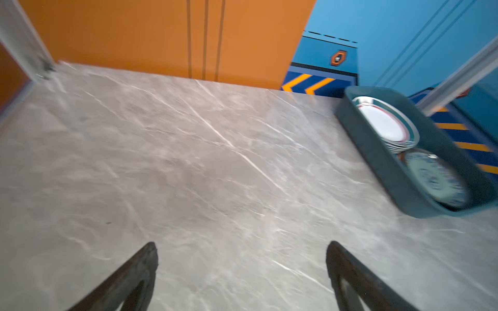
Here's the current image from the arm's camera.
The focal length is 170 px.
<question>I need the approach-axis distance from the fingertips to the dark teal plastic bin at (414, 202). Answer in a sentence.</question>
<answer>In the gripper's forward direction, the gap from the tips to the dark teal plastic bin at (414, 202) measures 0.205 metres.</answer>
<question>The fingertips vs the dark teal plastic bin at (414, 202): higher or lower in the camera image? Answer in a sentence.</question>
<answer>In the camera image, the fingertips appear lower than the dark teal plastic bin at (414, 202).</answer>
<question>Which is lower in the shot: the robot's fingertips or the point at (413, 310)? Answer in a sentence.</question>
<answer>In the shot, the point at (413, 310) appears lower than the robot's fingertips.</answer>
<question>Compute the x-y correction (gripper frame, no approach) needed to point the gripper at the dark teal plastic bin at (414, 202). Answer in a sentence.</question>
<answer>It's 0.340 metres to the right and 0.151 metres down in the gripper's frame.</answer>
